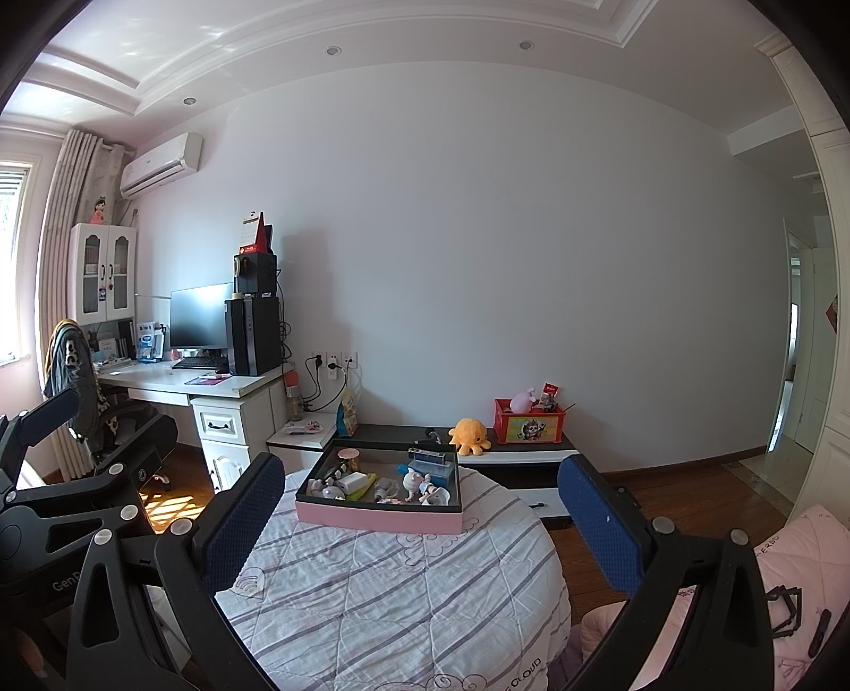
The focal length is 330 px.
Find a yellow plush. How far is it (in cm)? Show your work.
Location: (470, 434)
Edge pixels: (457, 423), (483, 454)
Apparent size = √((483 − 457)² + (454 − 423)²) = 40 px
True size ≈ 18.9 cm
Distance = focal length × true size / apparent size = 330 × 18.9 / 40 = 155.9 cm
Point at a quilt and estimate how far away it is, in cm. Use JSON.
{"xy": [404, 601], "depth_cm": 35.1}
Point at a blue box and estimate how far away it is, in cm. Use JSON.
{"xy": [435, 470], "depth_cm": 64.5}
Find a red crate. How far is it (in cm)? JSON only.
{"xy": [527, 426], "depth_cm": 151.4}
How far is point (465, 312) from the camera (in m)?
1.66
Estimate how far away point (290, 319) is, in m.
1.72
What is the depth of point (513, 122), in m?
1.45
